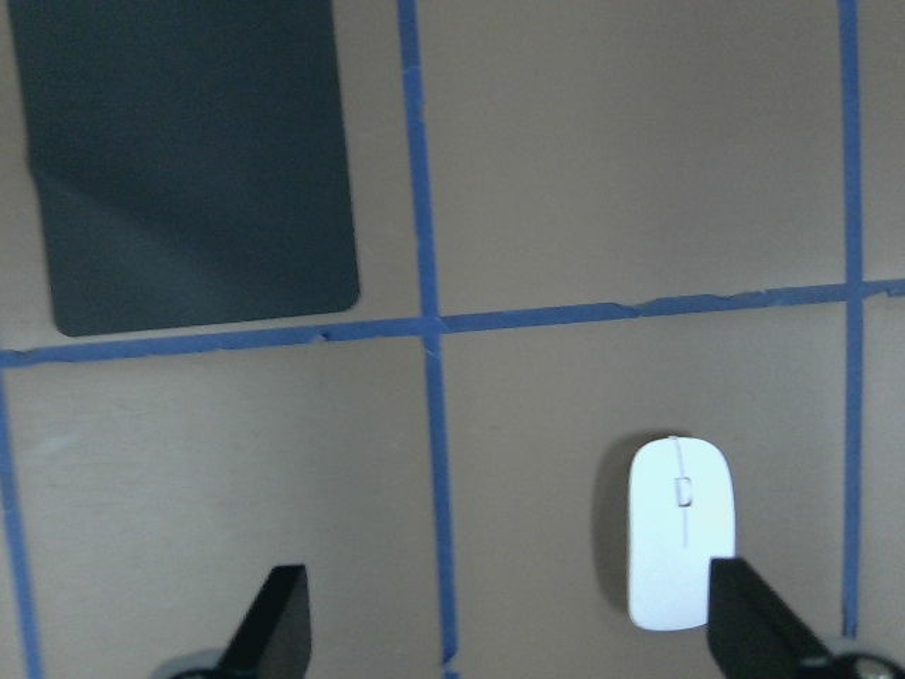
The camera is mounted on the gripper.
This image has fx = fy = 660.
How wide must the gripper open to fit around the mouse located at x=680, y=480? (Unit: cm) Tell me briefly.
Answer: Side to side, the width of the mouse located at x=680, y=480 is about 6.1 cm.
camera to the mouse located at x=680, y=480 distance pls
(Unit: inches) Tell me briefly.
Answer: The mouse located at x=680, y=480 has a depth from the camera of 14.5 in.
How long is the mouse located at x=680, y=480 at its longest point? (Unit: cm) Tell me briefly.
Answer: The span of the mouse located at x=680, y=480 along its longest direction is 11.2 cm.
